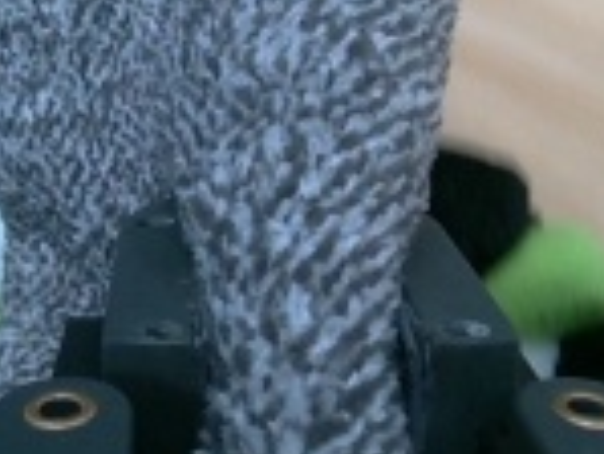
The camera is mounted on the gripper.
From the lens, the speckled grey knitted cloth seen at (237, 38) is about 8.3cm away.
The spot at pixel (273, 192) has a depth from the camera of 8.0cm.
The estimated depth of the spot at pixel (107, 6) from the camera is 9.6cm.
The direct distance between the spot at pixel (415, 115) and the speckled grey knitted cloth seen at (237, 38) works out to 1.8cm.
